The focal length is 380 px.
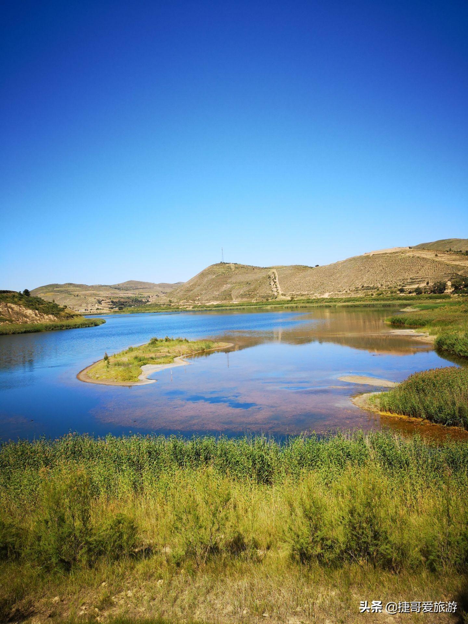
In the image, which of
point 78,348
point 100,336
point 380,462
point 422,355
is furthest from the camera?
point 100,336

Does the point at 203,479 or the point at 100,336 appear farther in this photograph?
the point at 100,336

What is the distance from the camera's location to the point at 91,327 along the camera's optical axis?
3034 inches

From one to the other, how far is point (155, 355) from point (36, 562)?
88.9ft

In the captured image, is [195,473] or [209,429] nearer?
[195,473]

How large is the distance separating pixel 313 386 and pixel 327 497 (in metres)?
14.5

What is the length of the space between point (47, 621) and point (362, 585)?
144 inches

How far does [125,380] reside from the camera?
24.2 meters

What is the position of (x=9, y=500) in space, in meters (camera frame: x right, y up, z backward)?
(-4.29, -3.61, -7.32)

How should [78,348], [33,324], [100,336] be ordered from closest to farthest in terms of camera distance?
[78,348] < [100,336] < [33,324]

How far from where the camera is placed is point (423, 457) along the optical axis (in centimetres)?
821

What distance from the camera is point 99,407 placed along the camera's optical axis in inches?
731

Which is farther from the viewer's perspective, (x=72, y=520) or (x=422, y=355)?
(x=422, y=355)

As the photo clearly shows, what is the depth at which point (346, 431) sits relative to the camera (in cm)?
1271

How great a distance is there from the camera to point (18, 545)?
222 inches

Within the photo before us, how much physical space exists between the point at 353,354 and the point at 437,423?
15571 millimetres

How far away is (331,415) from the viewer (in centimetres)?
1512

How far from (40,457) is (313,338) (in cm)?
3106

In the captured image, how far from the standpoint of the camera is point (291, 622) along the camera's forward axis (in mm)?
4090

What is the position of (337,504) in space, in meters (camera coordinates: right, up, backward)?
(1.51, -2.82, -5.62)

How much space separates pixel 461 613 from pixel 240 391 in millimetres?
16568

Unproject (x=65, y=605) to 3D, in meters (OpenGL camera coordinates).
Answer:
(-2.04, -3.55, -4.64)

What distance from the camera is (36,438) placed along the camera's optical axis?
14.4 meters
